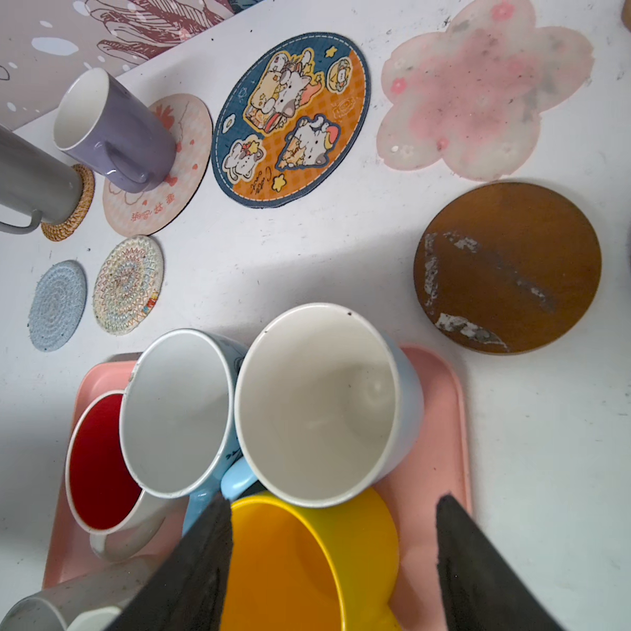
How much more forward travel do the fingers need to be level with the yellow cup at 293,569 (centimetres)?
roughly 7.2 centimetres
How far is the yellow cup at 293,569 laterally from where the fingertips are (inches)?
left by 1.0 inches
